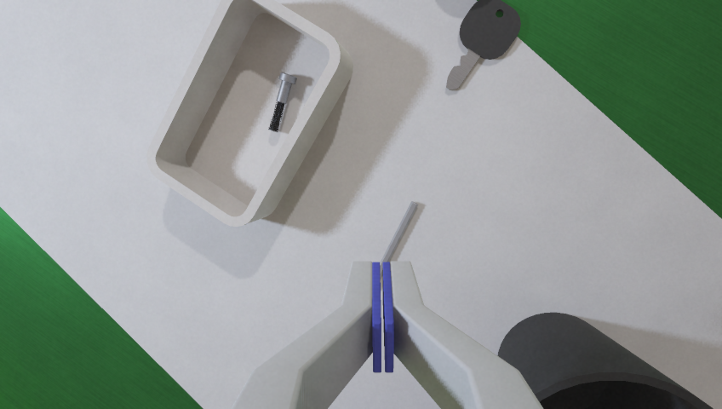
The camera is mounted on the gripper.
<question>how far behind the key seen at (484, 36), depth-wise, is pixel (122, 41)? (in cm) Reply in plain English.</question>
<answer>Roughly 4.0 centimetres farther from the camera.</answer>
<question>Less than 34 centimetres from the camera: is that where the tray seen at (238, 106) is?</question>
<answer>yes</answer>
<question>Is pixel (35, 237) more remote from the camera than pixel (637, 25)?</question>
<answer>yes</answer>
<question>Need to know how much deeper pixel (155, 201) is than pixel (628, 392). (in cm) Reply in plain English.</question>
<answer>About 5.9 centimetres further away.</answer>
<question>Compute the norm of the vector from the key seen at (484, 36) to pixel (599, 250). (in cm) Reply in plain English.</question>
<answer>12.6 centimetres</answer>
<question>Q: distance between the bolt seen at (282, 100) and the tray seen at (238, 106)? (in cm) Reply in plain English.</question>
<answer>About 3.0 centimetres.</answer>
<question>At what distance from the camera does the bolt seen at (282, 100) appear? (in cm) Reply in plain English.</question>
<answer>Depth: 24.6 centimetres.</answer>
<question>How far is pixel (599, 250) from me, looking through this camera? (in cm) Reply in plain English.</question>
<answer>23.6 centimetres.</answer>
